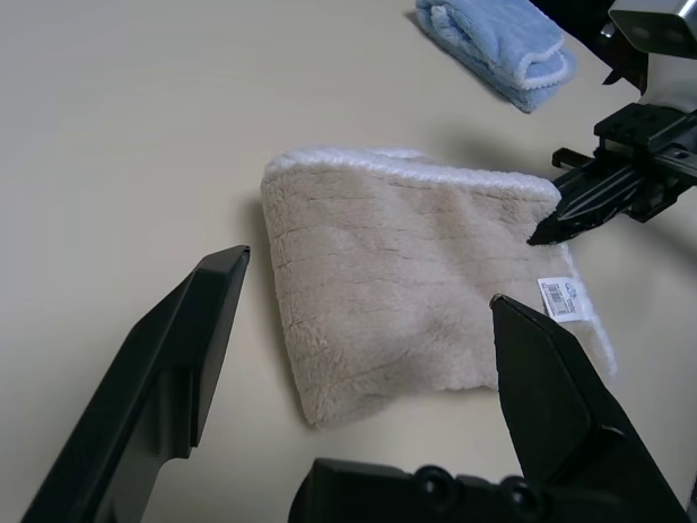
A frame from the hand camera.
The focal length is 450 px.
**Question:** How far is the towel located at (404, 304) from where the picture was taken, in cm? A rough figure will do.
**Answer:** approx. 20 cm

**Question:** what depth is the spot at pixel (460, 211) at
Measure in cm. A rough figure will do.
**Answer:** approx. 23 cm

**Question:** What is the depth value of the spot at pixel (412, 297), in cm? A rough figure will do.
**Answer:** approx. 21 cm

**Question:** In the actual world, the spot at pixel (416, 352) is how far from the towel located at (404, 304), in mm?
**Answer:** approx. 22 mm

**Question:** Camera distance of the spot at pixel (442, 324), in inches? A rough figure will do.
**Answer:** approx. 8 in

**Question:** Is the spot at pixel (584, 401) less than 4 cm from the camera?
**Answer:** no

